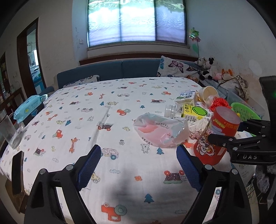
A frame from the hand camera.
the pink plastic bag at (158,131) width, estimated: 7.1 cm.
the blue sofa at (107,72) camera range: 128.4 cm.
